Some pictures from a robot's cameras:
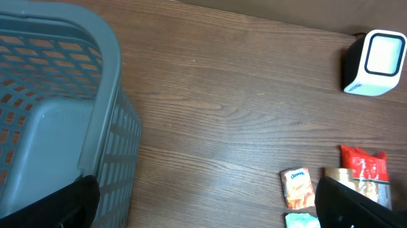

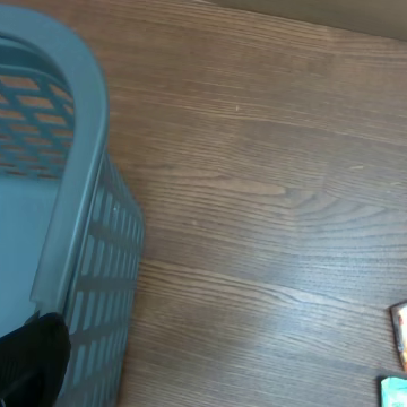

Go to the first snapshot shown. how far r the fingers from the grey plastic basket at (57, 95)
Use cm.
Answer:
approx. 43.8 centimetres
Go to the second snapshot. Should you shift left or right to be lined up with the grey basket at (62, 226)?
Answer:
left
